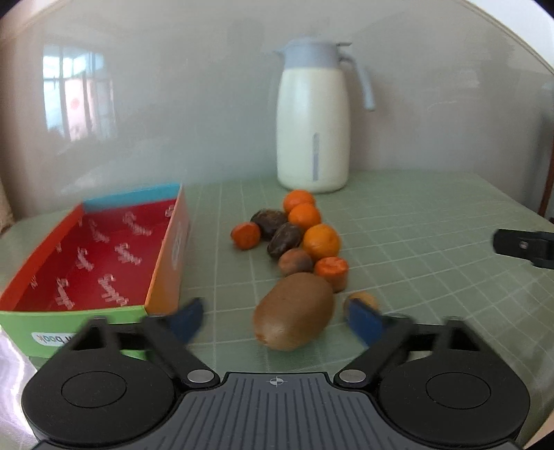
The distance from the camera to the surface at column 419, row 177 comes out to 51 centimetres.
The distance from the surface at column 252, row 423 to the surface at column 120, row 99 is 57 centimetres.
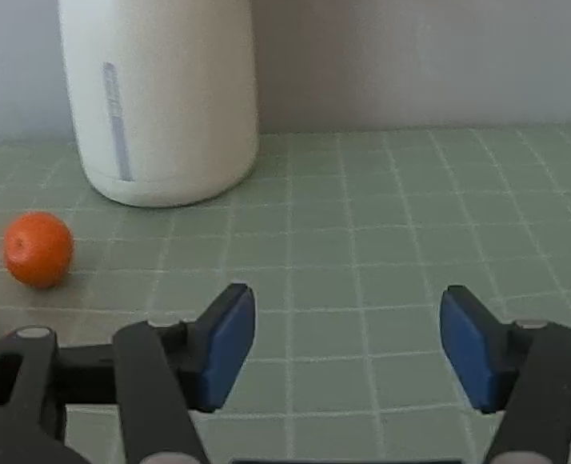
The distance from the camera to the surface at column 117, row 310 comes out to 31 centimetres.
The distance from the surface at column 548, row 203 to the surface at column 403, row 411 is 20 centimetres.
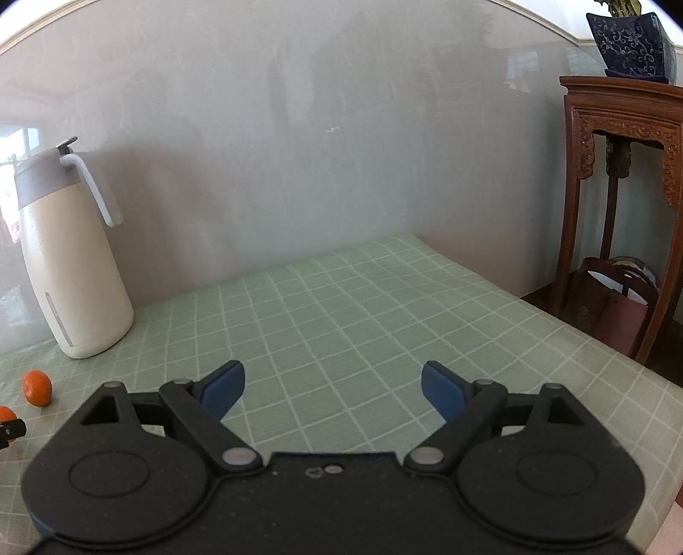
The distance from the camera to the surface at column 502, row 368 comes out to 23 centimetres.
The distance from the surface at column 352, row 223 to the surface at column 270, row 475 is 49 centimetres.
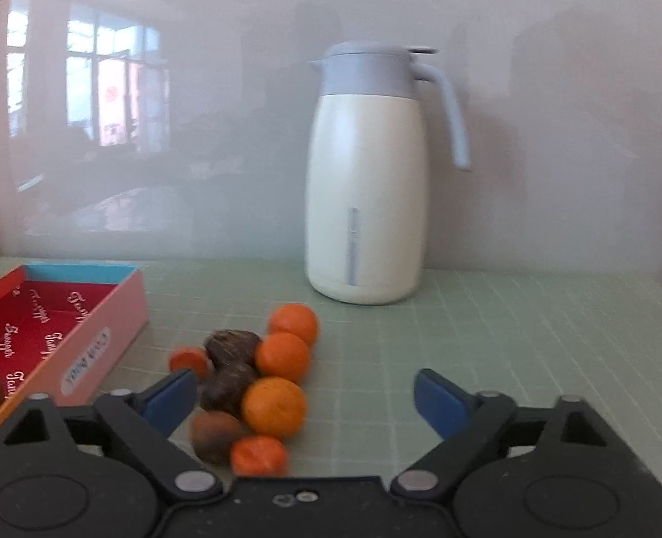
The distance from the camera to the surface at column 154, row 250 comes out to 53 centimetres.
The distance from the surface at column 398, row 458 to the surface at column 95, row 300 is 32 centimetres.
